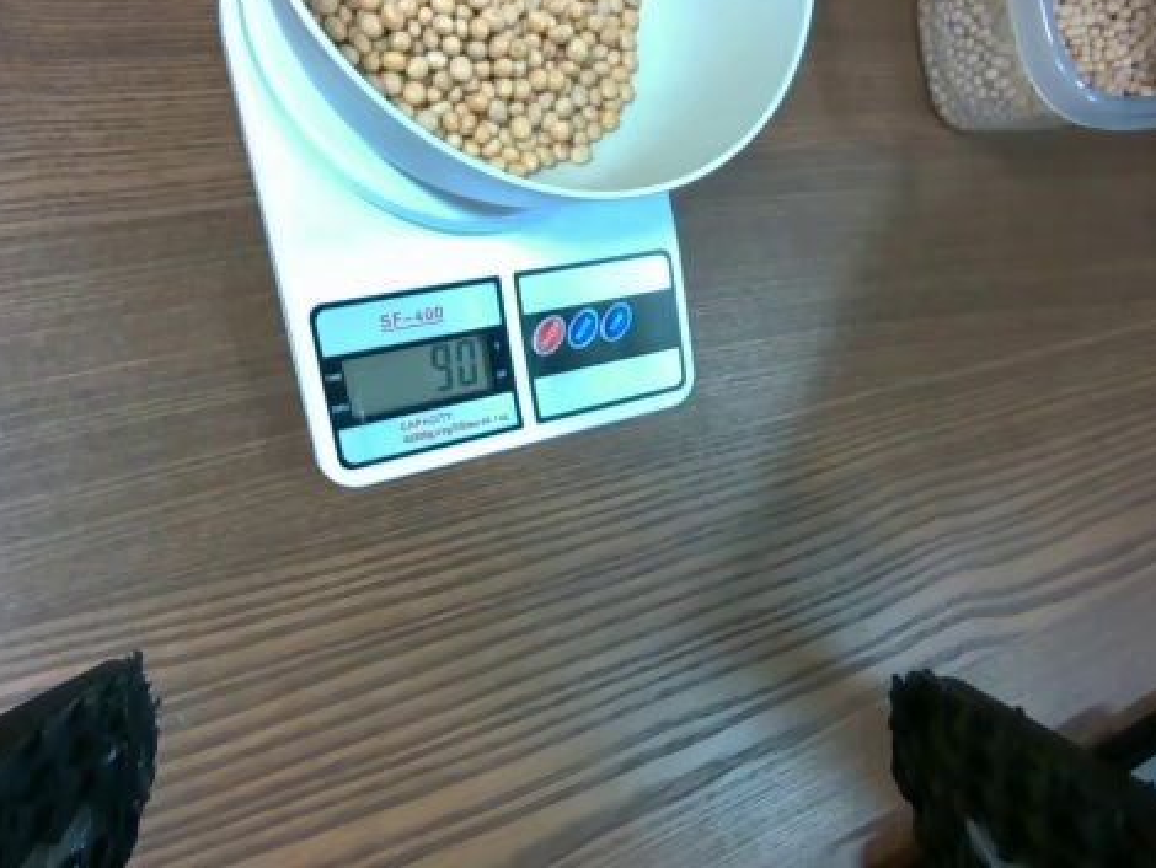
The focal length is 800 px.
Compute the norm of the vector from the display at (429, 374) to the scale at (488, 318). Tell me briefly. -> Between the display at (429, 374) and the scale at (488, 318), the distance is 2.9 cm.
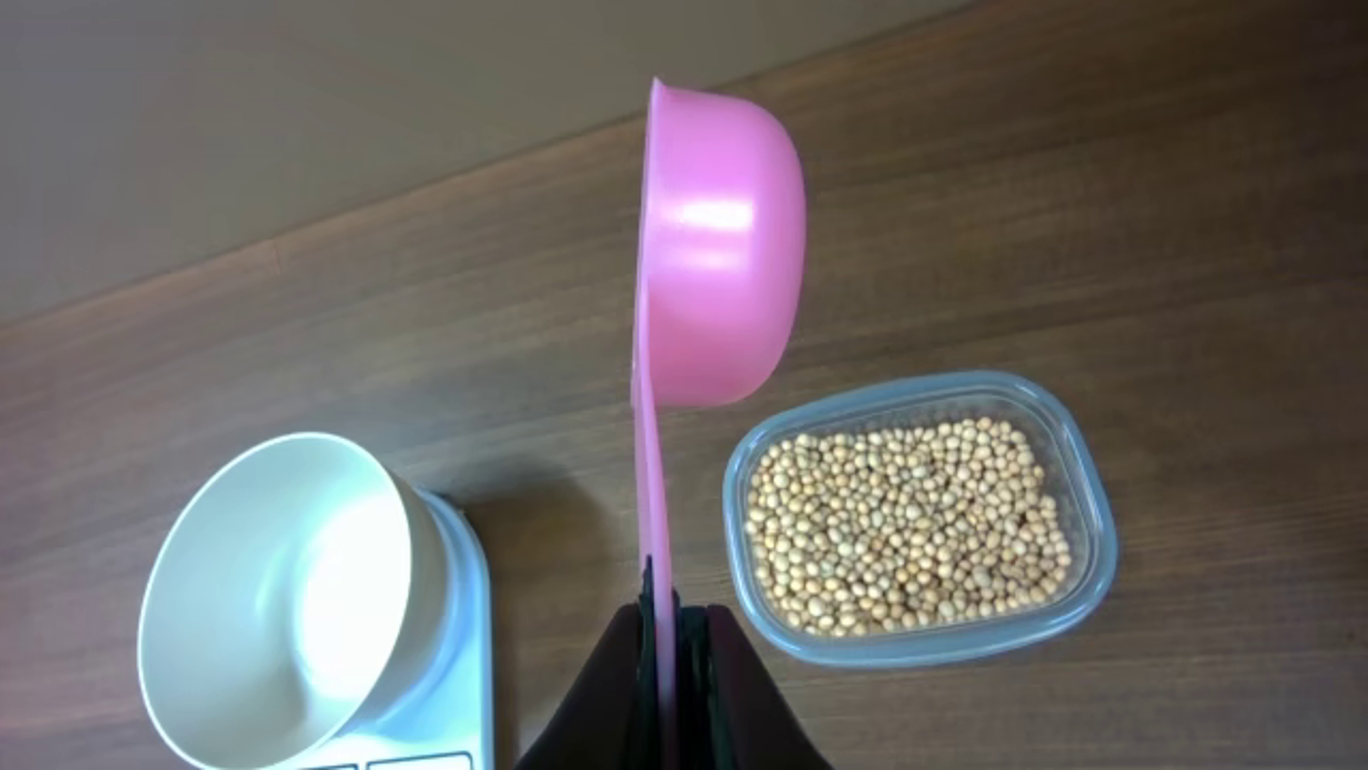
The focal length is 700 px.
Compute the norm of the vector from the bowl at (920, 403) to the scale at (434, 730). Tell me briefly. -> Between the bowl at (920, 403) and the scale at (434, 730), the distance is 31.4 cm.
